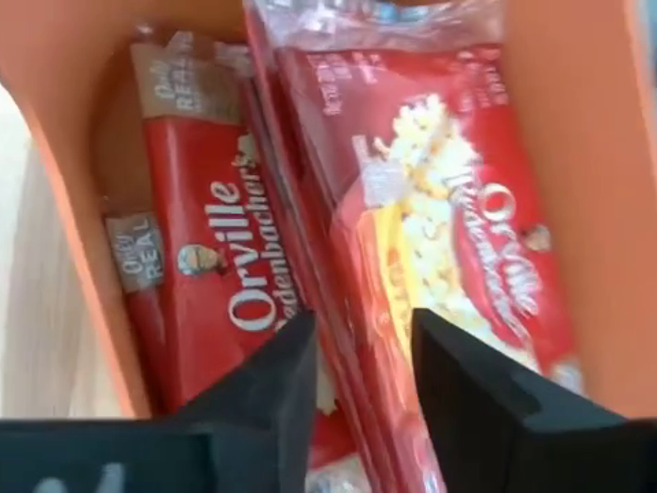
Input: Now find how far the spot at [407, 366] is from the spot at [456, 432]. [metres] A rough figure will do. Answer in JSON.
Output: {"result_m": 0.05}
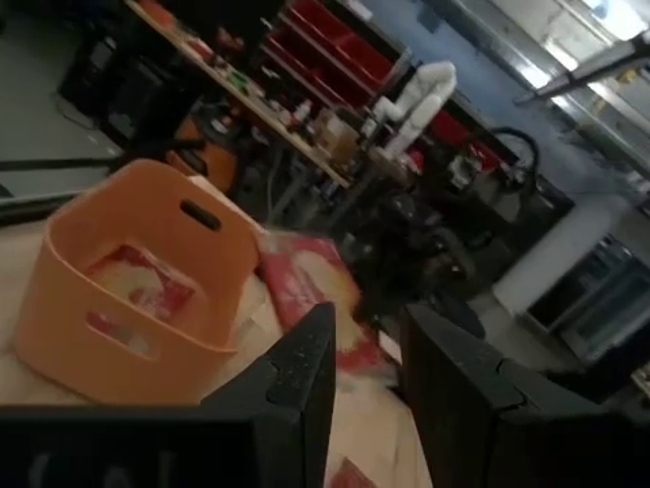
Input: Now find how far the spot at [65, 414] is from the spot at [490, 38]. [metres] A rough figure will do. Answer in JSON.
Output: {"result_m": 5.14}
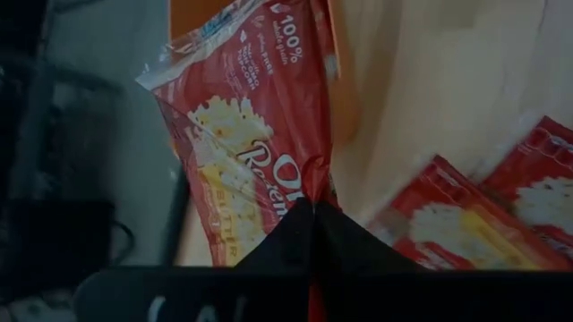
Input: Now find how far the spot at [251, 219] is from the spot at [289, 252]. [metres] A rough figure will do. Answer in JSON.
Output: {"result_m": 0.06}
